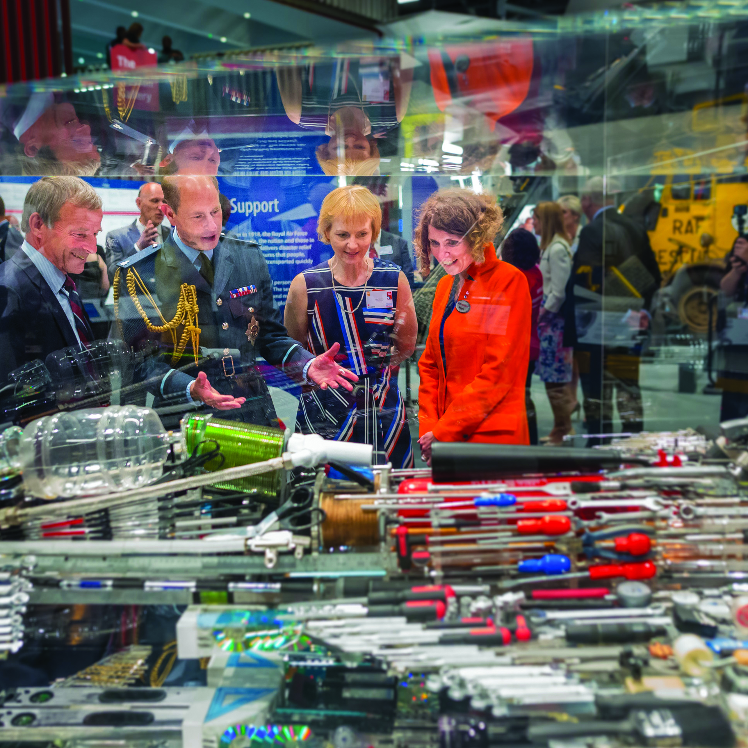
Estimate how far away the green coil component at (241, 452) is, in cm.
154.1
